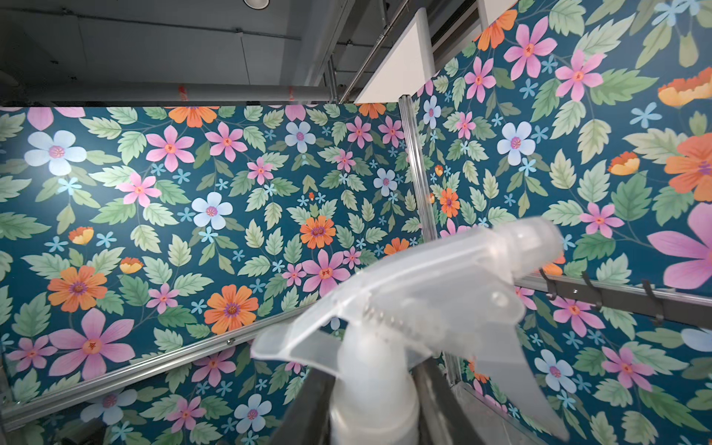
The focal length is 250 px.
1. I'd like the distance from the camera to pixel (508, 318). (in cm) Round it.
8 cm
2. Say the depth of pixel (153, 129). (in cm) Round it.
58 cm
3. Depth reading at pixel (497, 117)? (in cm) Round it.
59 cm
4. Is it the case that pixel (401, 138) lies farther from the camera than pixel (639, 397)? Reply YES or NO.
YES
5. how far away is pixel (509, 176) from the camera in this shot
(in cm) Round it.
59 cm
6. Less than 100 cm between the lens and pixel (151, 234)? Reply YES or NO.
YES
